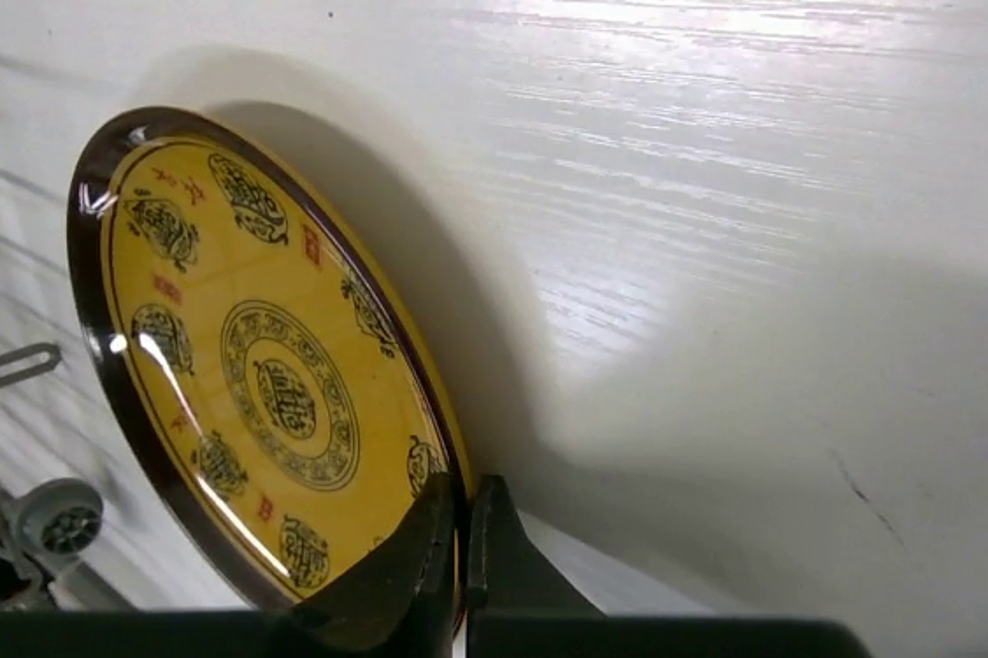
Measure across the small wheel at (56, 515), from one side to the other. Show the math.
Actual span ≈ 3.2 cm
Edges: (56, 479), (56, 553)
Span in pixels = 553 - 479 = 74 px
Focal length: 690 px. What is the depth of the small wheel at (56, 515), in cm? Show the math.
Distance from the camera = focal length × actual span / span in pixels = 690 × 3.2 / 74 = 29.8 cm
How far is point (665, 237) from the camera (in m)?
0.103
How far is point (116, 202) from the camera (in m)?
0.173
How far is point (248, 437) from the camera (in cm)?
19.1
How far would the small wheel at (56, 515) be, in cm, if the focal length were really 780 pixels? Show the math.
Distance from the camera = focal length × actual span / span in pixels = 780 × 3.2 / 74 = 33.7 cm
